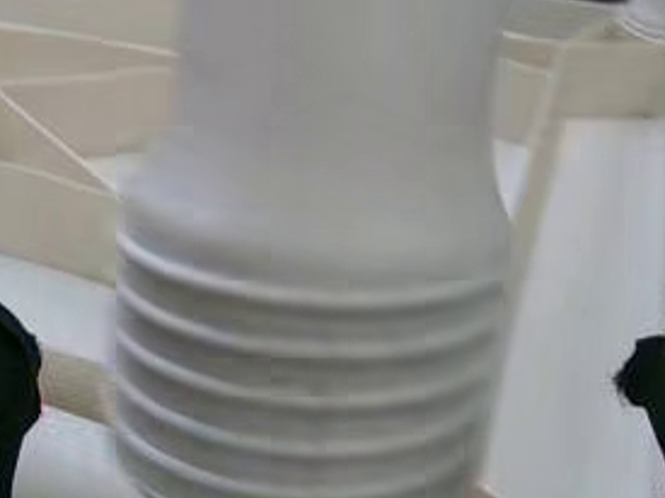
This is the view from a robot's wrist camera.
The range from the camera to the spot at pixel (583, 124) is 36.1 centimetres.
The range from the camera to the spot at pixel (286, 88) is 10.3 centimetres.
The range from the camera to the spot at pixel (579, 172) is 32.7 centimetres.
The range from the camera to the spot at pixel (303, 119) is 10.3 centimetres.
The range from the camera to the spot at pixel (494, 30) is 11.2 centimetres.
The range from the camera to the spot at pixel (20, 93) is 33.4 centimetres.
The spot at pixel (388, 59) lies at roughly 10.3 centimetres from the camera.
